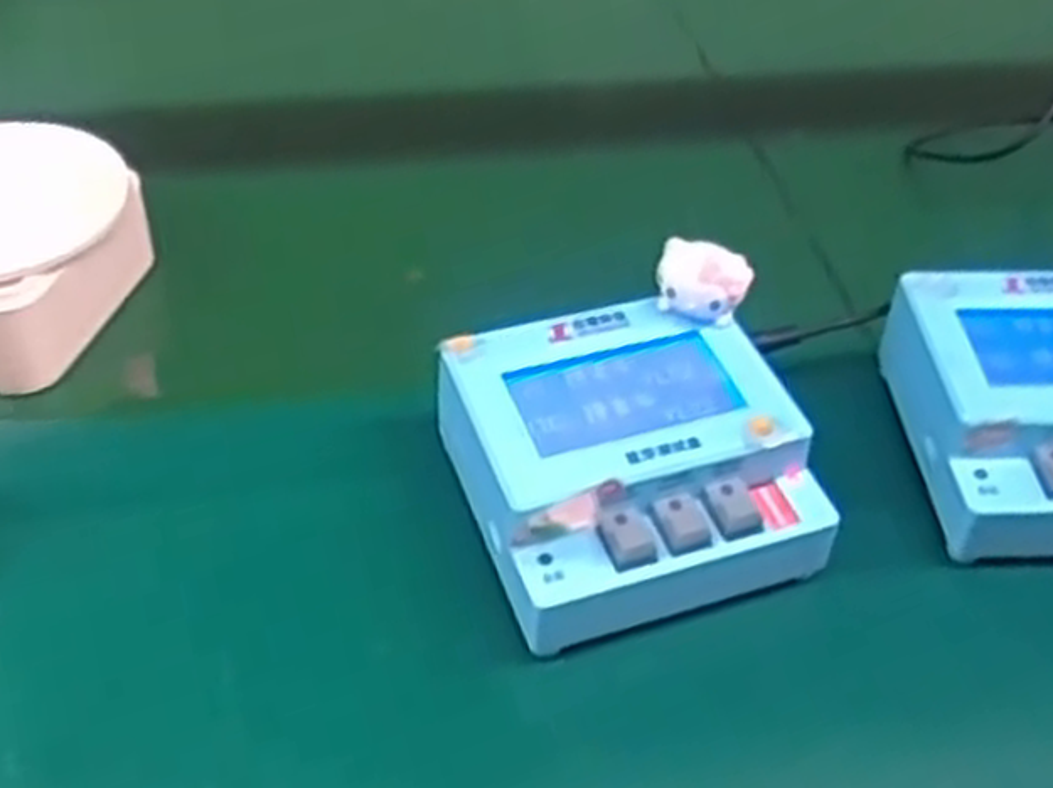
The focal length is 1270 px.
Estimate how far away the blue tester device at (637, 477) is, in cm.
41.3
